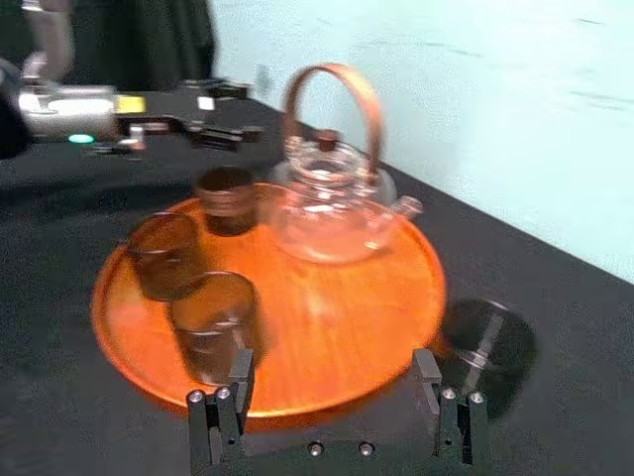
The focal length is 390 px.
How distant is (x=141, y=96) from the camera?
0.423 m

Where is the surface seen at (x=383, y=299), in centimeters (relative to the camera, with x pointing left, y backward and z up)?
(-6.0, -36.5, -5.2)

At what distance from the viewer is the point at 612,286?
14.89 inches

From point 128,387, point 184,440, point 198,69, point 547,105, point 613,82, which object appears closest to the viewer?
point 184,440

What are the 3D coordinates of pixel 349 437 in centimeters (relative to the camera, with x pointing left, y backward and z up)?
(-2.0, -26.2, -13.1)

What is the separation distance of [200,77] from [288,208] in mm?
836

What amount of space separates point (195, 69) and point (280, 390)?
0.991m

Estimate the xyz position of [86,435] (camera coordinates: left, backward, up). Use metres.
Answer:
(0.159, -0.264, -0.131)

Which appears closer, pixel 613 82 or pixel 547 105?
pixel 613 82

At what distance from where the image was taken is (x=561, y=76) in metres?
0.381

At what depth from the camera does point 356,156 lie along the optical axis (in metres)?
0.394

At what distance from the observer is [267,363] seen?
1.012 feet

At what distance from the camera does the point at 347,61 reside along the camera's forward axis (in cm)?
62.8

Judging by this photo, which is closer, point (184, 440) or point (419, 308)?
point (184, 440)

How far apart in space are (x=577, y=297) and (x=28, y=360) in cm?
48.6

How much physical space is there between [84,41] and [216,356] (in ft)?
3.176

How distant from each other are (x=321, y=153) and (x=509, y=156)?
231 mm

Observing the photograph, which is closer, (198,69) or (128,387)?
(128,387)

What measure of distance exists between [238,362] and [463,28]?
1.495ft

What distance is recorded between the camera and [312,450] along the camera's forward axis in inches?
4.78

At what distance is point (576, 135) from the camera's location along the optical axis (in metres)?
0.389

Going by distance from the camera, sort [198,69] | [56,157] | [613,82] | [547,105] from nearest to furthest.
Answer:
1. [613,82]
2. [547,105]
3. [56,157]
4. [198,69]

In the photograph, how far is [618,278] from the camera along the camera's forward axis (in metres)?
0.388
